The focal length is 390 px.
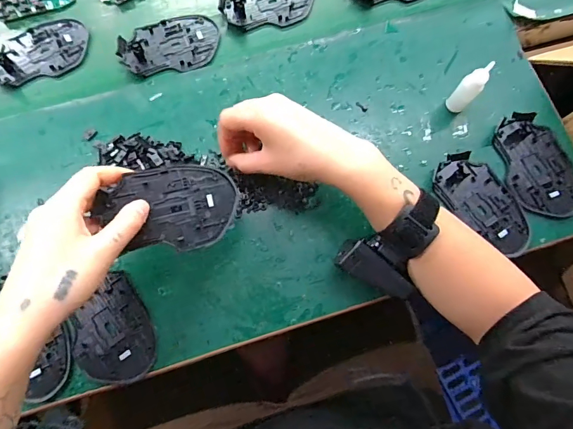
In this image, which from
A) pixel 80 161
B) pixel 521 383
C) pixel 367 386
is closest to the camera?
pixel 521 383

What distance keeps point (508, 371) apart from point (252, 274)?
0.23 meters

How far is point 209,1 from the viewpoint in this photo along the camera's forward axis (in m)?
0.47

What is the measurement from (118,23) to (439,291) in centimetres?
46.1

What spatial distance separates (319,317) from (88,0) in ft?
1.51

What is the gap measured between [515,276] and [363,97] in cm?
23.5

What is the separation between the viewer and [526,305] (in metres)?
0.34

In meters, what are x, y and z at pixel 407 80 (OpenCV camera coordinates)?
(0.139, -0.156, 0.443)

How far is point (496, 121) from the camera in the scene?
424mm

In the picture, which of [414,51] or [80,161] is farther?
[414,51]

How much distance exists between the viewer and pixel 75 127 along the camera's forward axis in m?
0.41

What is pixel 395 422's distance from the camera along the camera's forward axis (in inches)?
16.64

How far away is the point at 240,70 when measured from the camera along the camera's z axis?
1.428 ft

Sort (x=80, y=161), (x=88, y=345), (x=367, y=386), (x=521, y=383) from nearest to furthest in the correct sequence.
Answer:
(x=521, y=383), (x=88, y=345), (x=80, y=161), (x=367, y=386)

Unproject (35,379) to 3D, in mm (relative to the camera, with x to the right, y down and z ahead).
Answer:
(-228, 150, 352)

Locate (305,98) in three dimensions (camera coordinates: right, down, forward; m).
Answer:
(0.020, -0.131, 0.430)

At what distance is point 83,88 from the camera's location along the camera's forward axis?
0.43 metres

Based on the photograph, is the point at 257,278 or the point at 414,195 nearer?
the point at 414,195

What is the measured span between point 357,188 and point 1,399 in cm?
29.2

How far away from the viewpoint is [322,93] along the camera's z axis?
432 mm

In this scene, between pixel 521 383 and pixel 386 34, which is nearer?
pixel 521 383

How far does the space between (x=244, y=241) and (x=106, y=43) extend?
0.29 meters

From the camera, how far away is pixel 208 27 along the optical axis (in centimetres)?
45.5
